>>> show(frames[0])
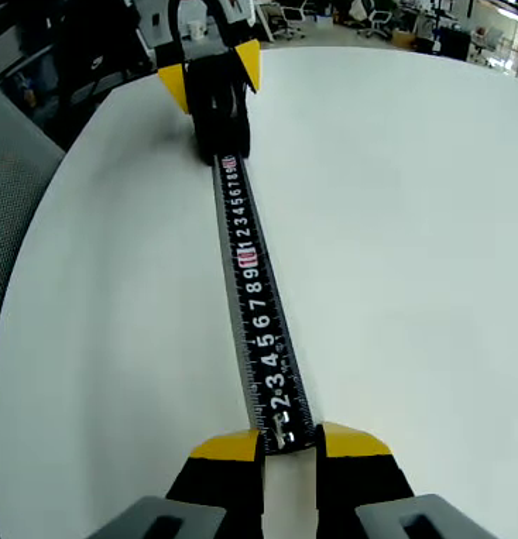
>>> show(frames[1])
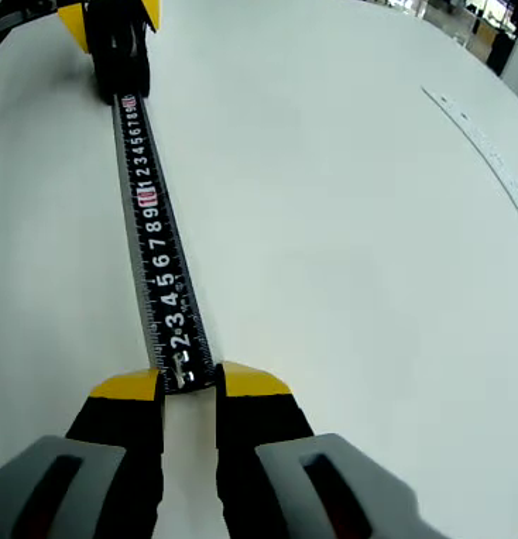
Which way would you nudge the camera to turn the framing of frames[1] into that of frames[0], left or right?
left
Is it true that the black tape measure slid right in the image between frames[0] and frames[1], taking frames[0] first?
no
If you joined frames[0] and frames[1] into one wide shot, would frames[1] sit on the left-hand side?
no
